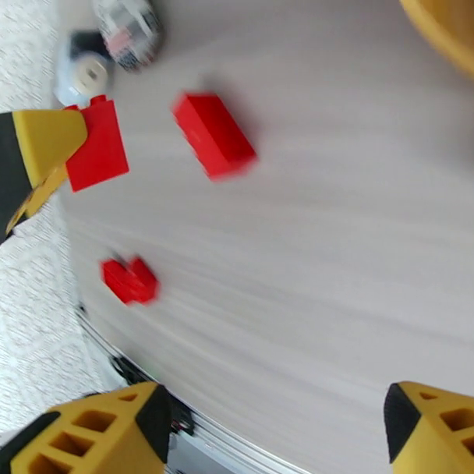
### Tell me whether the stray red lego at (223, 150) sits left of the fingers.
Yes.

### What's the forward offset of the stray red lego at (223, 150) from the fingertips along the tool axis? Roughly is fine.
6 in.

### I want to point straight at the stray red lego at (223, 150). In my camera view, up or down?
Up.

